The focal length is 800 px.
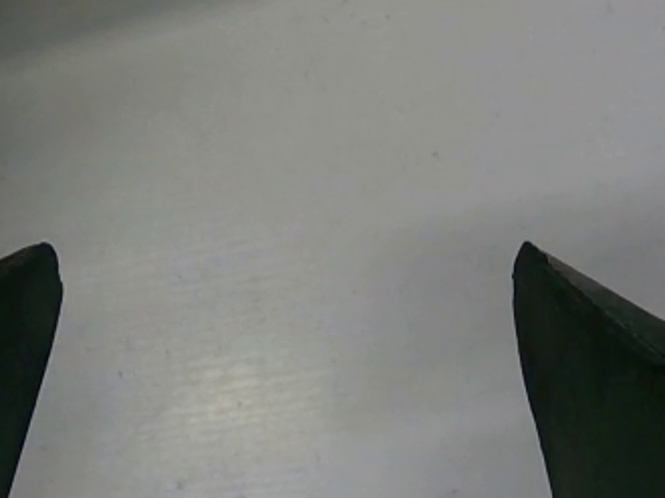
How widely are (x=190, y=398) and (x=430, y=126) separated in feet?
0.478

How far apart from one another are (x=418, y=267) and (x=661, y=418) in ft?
0.733

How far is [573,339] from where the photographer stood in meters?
0.117

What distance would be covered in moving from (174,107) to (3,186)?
0.088 meters

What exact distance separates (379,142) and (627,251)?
106 mm

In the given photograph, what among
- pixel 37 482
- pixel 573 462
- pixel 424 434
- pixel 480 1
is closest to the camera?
pixel 573 462

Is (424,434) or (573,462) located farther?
(424,434)

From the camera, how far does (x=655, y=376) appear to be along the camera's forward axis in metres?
0.090

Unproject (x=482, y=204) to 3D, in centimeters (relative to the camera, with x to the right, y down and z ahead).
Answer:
(5.9, -1.8, 31.4)

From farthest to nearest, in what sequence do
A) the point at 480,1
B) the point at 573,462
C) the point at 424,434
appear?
the point at 480,1 > the point at 424,434 > the point at 573,462

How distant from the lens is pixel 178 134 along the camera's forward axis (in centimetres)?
35.0

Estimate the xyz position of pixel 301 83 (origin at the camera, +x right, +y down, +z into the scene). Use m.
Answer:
(-0.014, -0.073, 0.345)

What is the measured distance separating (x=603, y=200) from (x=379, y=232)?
0.285 feet

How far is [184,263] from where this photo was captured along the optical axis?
33.1 cm

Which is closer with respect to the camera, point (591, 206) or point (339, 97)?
point (591, 206)

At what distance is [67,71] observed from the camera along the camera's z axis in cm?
37.2

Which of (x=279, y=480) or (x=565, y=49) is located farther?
(x=565, y=49)

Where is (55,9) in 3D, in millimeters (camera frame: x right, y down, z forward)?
(-140, -121, 385)

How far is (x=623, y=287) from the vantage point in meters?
0.295

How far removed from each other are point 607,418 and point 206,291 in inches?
9.32

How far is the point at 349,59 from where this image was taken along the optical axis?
0.344m

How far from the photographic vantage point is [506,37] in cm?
33.3

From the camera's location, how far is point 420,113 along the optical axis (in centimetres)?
33.1
